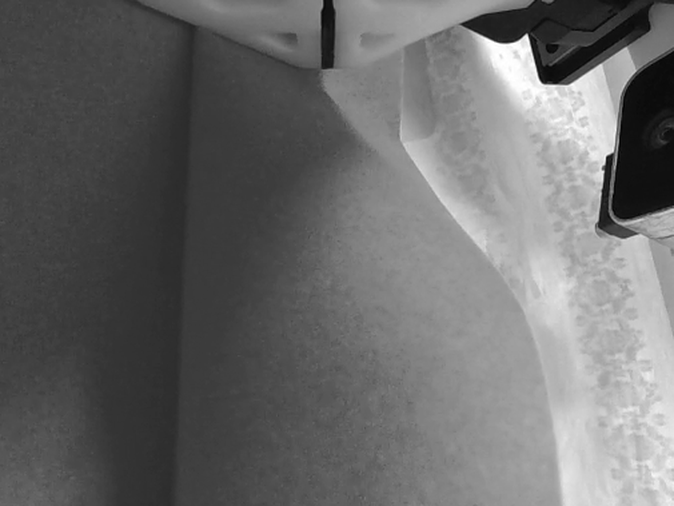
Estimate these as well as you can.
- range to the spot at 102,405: 6.1 centimetres
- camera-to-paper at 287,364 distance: 7.8 centimetres
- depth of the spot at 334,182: 9.1 centimetres
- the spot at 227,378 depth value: 7.3 centimetres
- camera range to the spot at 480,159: 16.7 centimetres
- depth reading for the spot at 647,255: 52.5 centimetres
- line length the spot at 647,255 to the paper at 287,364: 54.9 centimetres
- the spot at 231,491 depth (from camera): 6.9 centimetres
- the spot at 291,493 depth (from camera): 7.3 centimetres
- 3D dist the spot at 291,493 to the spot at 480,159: 12.5 centimetres
